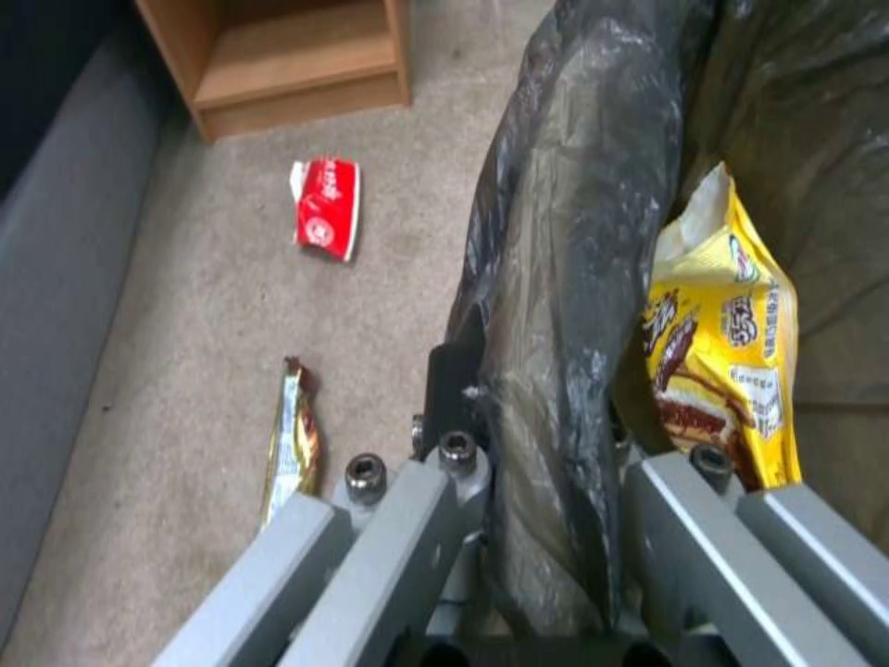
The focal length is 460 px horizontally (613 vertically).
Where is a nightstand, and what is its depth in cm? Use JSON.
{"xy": [296, 64], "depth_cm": 85.6}
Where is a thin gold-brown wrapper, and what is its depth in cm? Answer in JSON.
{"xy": [294, 437], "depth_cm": 56.0}
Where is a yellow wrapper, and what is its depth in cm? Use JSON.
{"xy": [722, 344], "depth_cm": 22.9}
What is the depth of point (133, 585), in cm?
52.0
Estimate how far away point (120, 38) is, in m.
0.792
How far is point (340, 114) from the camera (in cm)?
88.3
